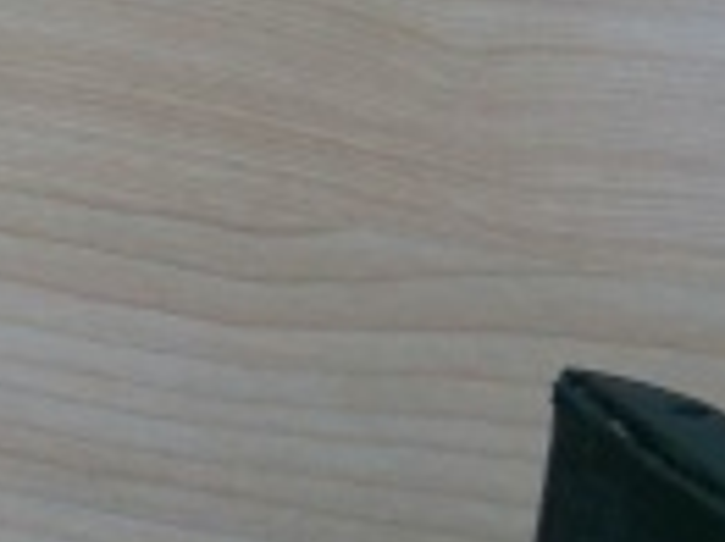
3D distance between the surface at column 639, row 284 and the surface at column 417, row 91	2.0 inches
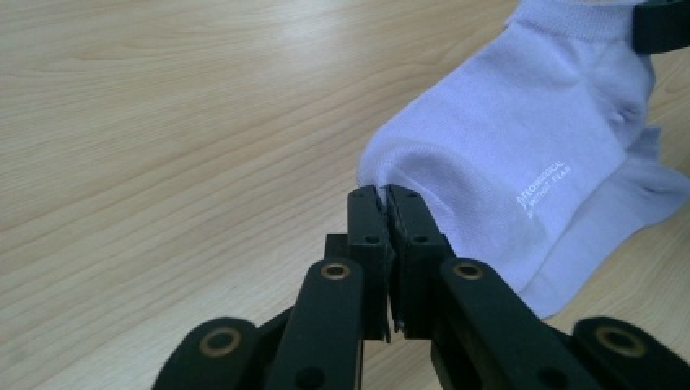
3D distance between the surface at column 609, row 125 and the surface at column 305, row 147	6.2 inches
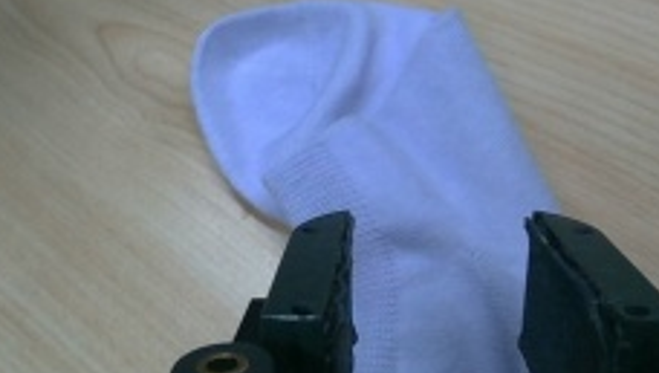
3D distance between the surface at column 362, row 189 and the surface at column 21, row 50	5.2 inches
